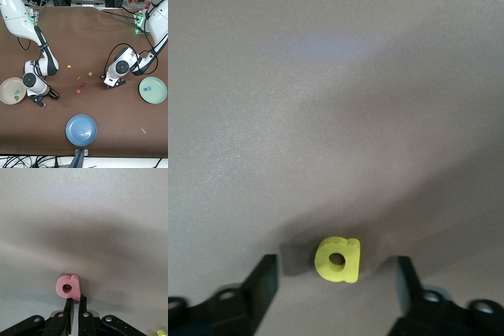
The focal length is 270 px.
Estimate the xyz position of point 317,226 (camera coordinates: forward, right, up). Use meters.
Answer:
(0.156, -0.010, -0.033)

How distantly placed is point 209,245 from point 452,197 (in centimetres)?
14.4

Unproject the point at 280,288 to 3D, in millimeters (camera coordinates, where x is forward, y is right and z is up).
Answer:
(167, -33, -73)

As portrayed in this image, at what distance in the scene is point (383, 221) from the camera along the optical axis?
0.15 meters

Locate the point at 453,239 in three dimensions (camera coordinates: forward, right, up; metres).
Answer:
(0.146, 0.066, -0.040)

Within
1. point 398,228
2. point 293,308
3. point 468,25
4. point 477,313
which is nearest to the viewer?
point 477,313

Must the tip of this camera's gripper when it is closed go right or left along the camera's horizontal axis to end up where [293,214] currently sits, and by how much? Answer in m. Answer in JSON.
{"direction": "left", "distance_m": 0.026}

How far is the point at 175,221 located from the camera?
0.552 feet

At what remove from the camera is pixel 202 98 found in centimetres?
15.0

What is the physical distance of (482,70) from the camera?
0.415 feet

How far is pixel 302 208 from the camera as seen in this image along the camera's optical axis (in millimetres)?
155

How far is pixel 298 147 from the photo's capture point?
0.485 ft

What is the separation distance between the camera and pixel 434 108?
0.13 meters

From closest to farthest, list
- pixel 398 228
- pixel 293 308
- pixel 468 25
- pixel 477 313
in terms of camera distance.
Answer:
1. pixel 477 313
2. pixel 468 25
3. pixel 398 228
4. pixel 293 308

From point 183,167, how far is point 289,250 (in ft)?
0.25

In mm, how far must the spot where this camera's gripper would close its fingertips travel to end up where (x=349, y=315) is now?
31

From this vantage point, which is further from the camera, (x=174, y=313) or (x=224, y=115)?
(x=224, y=115)

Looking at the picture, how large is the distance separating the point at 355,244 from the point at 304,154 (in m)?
0.06

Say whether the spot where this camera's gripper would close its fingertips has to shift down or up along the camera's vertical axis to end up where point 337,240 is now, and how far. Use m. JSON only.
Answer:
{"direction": "up", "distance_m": 0.020}

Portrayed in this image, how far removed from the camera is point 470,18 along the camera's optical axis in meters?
0.12

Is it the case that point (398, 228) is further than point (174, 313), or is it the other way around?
point (398, 228)

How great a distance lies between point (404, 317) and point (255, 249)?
10.3 centimetres

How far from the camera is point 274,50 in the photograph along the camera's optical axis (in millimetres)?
139

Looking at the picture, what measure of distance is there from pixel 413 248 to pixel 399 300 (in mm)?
29

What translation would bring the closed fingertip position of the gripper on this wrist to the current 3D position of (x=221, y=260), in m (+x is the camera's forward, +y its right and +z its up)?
(0.005, -0.072, 0.004)

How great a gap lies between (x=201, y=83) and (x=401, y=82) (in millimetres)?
105
